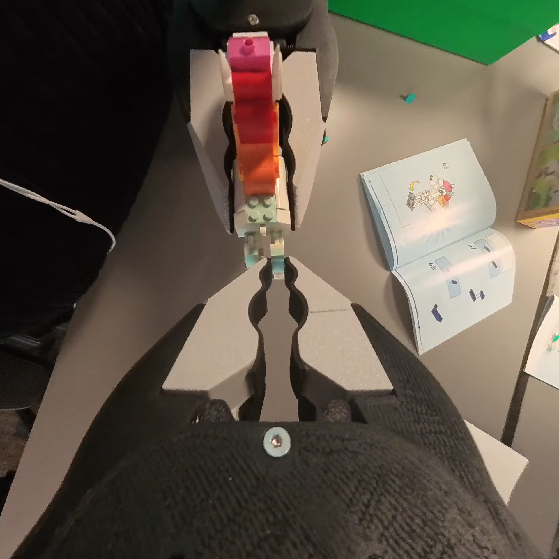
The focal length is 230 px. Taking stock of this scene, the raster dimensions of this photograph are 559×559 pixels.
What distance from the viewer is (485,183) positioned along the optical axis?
12.34 inches

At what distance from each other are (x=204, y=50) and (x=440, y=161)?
306mm

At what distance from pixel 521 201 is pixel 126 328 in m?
0.540

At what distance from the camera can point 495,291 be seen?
324mm

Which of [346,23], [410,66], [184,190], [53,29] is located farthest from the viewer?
[410,66]

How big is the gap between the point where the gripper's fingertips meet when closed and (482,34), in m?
0.384

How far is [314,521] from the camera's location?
0.040 metres

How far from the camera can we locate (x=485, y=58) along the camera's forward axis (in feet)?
1.018

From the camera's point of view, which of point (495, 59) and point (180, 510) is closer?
point (180, 510)

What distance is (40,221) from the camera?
144mm

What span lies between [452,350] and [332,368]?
349 mm

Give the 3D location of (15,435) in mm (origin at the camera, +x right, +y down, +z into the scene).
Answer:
(-953, 564, 848)

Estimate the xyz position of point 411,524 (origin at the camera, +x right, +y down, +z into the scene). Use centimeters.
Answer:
(2.2, 4.1, 4.0)

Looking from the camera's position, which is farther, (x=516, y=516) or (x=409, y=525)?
(x=516, y=516)

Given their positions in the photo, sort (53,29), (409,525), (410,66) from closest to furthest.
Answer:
(409,525) → (53,29) → (410,66)

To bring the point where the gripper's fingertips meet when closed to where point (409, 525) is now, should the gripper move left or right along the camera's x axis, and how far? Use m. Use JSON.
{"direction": "right", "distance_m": 0.022}

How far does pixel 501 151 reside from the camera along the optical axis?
33.3cm

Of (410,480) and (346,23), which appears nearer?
(410,480)

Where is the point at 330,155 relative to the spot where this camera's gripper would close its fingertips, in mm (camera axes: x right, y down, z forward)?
(60, -131, 121)

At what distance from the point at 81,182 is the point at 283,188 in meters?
0.143

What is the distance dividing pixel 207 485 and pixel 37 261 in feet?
0.610

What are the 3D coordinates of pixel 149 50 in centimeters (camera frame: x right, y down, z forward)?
(-10.5, -18.6, 19.0)

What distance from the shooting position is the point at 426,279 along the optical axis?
0.295 m

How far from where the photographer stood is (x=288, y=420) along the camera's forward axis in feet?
0.899

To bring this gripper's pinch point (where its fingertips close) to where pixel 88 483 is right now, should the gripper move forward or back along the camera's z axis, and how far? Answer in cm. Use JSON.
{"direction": "back", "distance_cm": 10.6}

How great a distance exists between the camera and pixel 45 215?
0.478ft

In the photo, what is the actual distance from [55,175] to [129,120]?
82 millimetres
